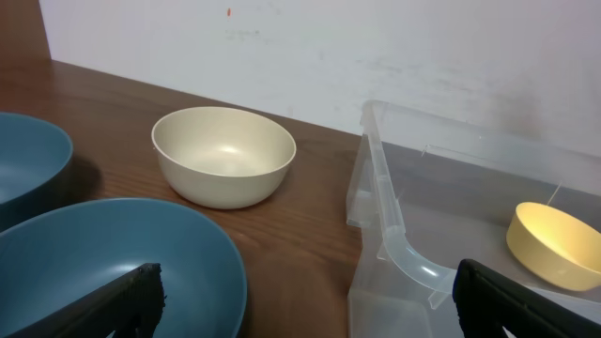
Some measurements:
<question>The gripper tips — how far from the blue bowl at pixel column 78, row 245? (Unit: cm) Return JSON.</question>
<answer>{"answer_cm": 23.4}</answer>
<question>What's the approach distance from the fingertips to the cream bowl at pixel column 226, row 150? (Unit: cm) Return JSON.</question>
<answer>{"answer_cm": 33.5}</answer>
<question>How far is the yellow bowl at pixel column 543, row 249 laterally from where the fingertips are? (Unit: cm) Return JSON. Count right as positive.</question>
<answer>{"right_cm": 27.5}</answer>
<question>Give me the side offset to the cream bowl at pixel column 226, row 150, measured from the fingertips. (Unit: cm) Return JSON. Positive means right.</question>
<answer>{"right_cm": -10.9}</answer>
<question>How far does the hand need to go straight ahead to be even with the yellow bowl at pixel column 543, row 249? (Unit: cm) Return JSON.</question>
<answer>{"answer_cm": 20.0}</answer>
